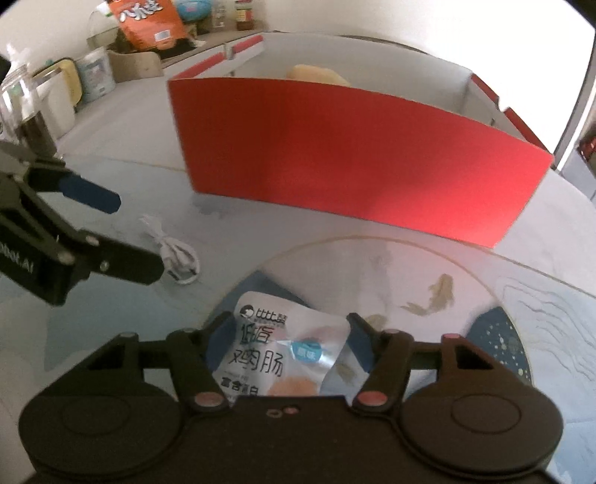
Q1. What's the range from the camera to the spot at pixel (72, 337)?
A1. 15.1 cm

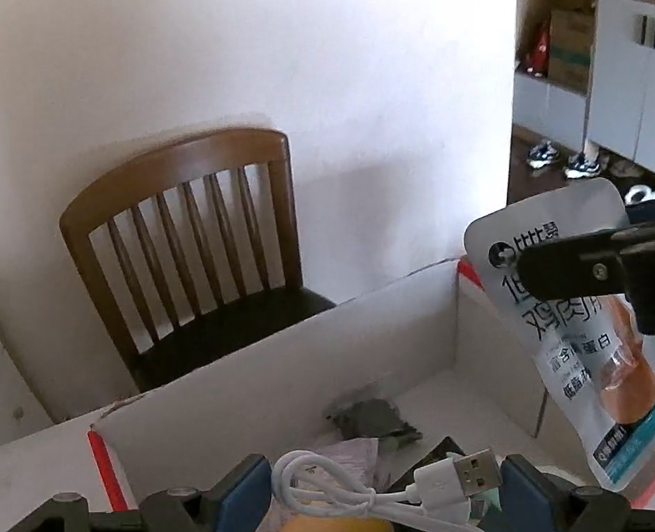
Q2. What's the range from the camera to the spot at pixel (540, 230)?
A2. 16.5 cm

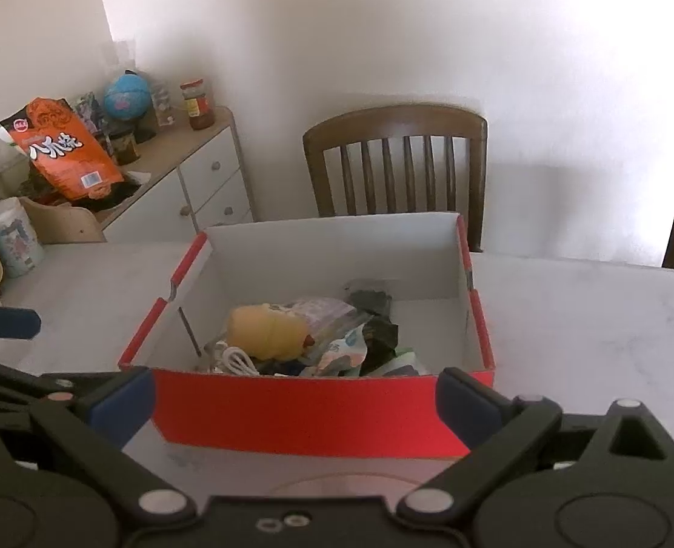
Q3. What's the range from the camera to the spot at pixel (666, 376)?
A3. 35.6 cm

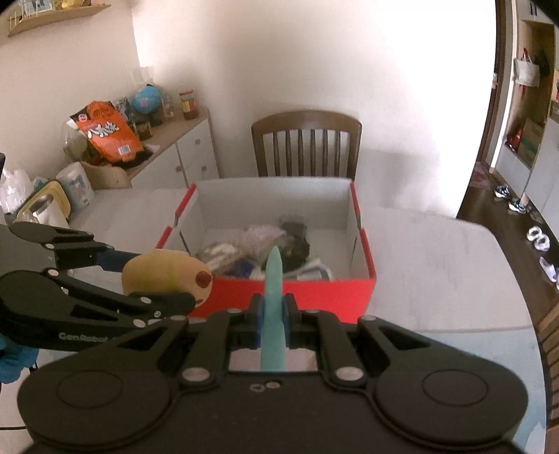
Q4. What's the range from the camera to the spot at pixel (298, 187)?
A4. 43.3 cm

